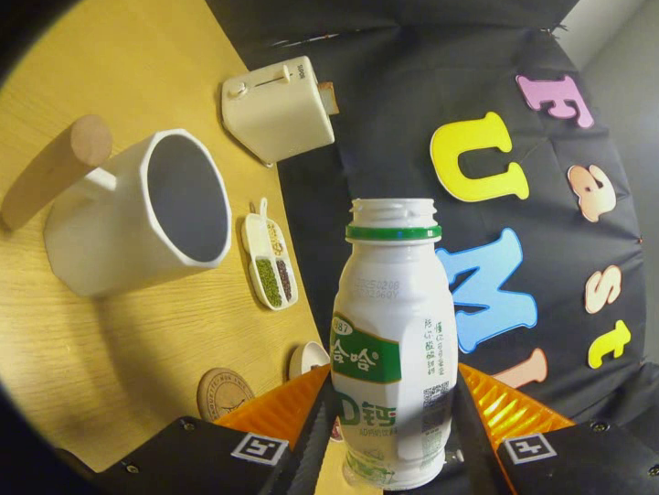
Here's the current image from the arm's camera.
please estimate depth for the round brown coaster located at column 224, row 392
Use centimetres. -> 23.8 centimeters.
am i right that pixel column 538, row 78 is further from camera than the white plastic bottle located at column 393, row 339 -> Yes.
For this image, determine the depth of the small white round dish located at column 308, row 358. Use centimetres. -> 44.8 centimeters.
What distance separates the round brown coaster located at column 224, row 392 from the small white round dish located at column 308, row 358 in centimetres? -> 22.6 centimeters.
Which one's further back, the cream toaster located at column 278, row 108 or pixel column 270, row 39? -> Pixel column 270, row 39.
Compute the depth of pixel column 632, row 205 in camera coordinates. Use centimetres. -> 77.0 centimeters.
